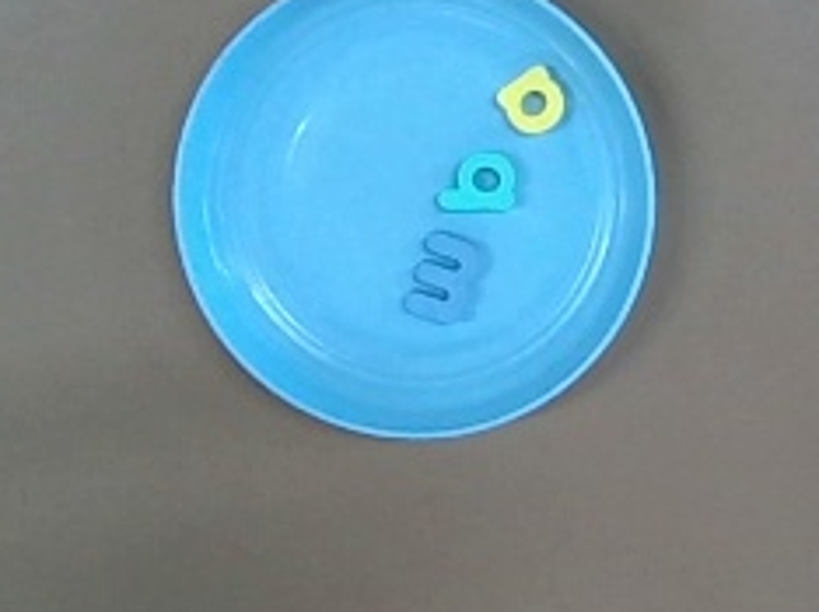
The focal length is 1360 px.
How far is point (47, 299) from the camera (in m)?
0.583
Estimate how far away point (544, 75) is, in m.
0.567
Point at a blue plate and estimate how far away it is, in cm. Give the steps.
Pixel: (418, 264)
Edges: (173, 201), (652, 201)
Span in pixels = 652 - 173 = 479 px
Real span ≈ 19.7 cm
Distance from the camera = focal length * real span / span in pixels = 1360 * 19.7 / 479 = 55.9 cm
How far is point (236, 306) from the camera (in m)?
0.568
